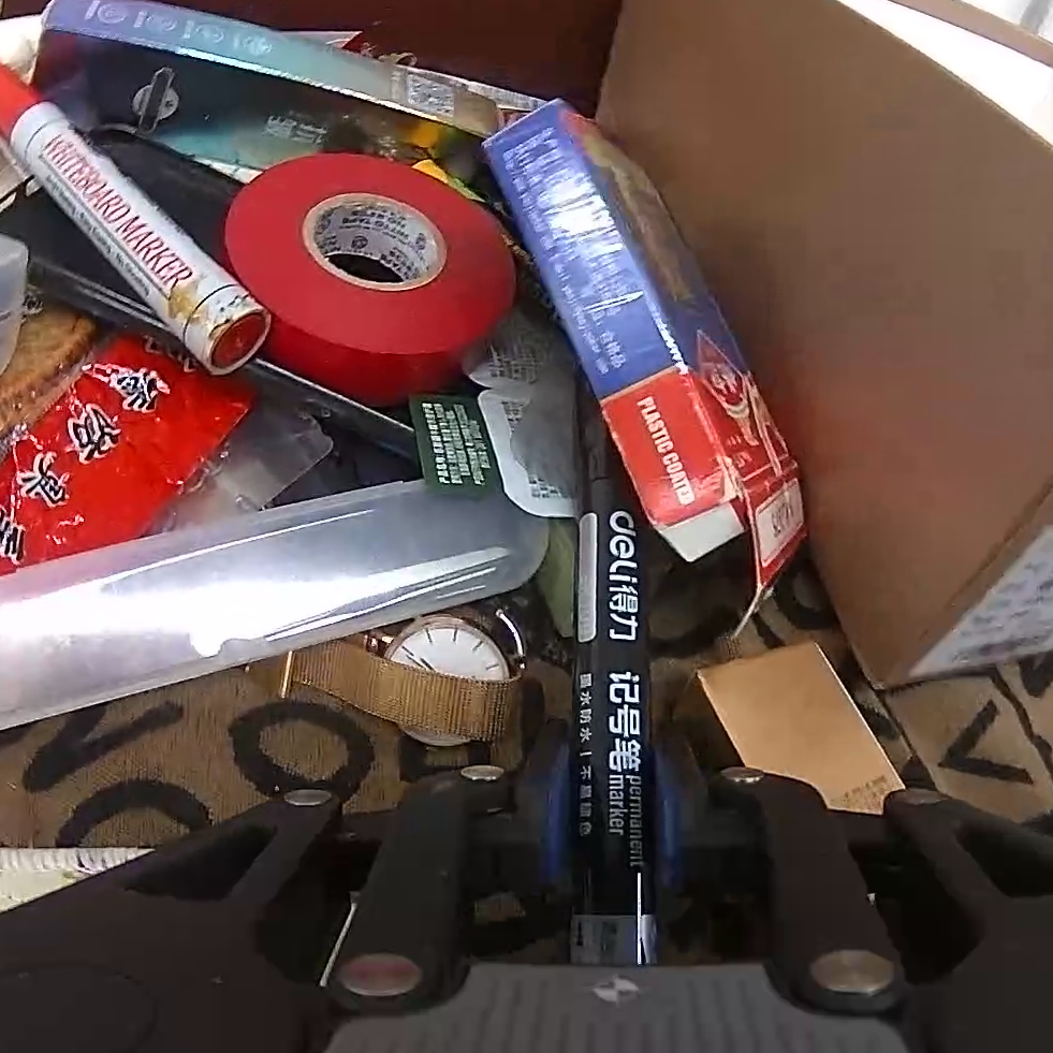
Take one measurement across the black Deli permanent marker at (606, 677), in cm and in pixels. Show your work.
Physical size ≈ 1.3 cm
Edges: (574, 677), (649, 677)
Apparent size = 649 - 574 = 75 px
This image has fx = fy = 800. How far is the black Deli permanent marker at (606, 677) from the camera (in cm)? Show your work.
Distance = focal length · physical size / apparent size = 800 · 1.3 / 75 = 13.9 cm
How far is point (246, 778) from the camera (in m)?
0.141
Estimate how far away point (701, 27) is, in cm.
22.9
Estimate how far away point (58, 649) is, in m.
0.121
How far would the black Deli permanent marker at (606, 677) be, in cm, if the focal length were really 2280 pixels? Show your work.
Distance = focal length · physical size / apparent size = 2280 · 1.3 / 75 = 39.5 cm
